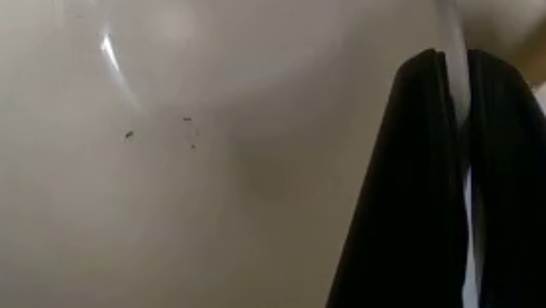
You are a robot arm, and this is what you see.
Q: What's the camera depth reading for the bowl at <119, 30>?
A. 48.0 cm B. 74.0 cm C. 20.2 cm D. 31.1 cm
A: C
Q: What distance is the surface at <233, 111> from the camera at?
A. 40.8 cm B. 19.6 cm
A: B
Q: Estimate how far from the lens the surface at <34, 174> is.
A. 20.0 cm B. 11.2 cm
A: A
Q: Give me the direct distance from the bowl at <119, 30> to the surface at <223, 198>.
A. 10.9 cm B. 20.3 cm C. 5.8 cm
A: C
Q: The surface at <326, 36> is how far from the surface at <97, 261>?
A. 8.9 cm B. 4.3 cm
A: A
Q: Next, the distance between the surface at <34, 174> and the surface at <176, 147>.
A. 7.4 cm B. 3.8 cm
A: B
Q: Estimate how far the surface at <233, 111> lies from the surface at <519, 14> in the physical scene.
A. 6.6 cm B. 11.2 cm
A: B
